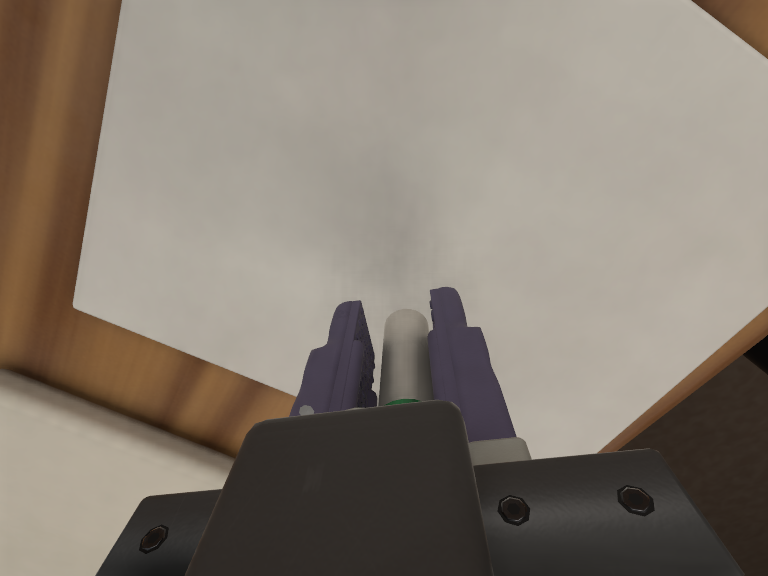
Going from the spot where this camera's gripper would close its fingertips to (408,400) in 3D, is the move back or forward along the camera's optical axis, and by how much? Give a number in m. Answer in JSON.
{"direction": "back", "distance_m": 0.036}

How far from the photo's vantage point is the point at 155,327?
21.5 centimetres

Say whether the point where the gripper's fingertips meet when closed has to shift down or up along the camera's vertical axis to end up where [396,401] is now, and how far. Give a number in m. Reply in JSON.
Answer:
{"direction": "down", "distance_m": 0.021}

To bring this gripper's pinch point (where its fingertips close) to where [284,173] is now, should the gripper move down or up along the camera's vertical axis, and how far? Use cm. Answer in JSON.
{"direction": "up", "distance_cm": 6.5}

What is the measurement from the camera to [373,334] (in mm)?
212

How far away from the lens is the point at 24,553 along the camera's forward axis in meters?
0.30

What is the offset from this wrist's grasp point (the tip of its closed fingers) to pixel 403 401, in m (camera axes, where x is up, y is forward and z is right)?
(-0.021, -0.037, -0.001)

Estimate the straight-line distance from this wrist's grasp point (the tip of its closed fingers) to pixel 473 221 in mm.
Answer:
62

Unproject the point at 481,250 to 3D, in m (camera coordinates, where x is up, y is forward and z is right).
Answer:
(0.018, 0.188, 0.047)

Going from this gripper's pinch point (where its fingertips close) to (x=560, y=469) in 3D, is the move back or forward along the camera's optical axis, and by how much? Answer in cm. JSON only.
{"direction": "back", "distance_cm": 9.3}

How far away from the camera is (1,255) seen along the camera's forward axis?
0.21m

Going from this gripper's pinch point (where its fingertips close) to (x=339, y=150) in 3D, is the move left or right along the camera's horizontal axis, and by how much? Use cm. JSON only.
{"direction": "left", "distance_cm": 2.6}

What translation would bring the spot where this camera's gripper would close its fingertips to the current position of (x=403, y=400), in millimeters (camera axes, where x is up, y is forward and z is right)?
(-20, -36, -1)

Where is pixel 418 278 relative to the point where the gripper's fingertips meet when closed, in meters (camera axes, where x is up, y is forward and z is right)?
(0.019, 0.038, 0.010)

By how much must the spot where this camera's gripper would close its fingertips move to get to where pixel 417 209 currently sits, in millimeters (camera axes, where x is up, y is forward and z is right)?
(50, 22, 9)

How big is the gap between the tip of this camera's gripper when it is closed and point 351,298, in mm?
52

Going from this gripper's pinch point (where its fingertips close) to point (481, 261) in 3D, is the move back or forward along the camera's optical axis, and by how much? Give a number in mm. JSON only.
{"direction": "forward", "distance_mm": 33}
